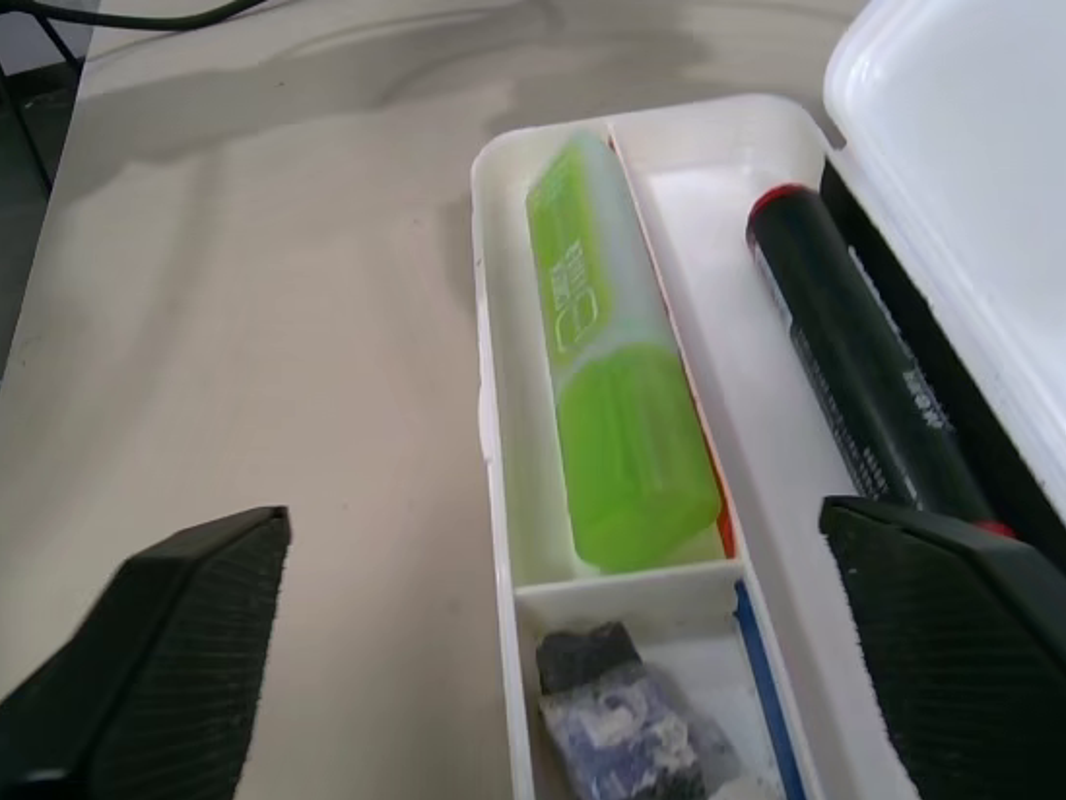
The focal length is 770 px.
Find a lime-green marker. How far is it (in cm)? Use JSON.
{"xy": [637, 474], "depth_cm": 13.1}
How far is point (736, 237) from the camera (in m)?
0.195
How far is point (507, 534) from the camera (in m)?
0.156
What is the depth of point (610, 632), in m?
0.124
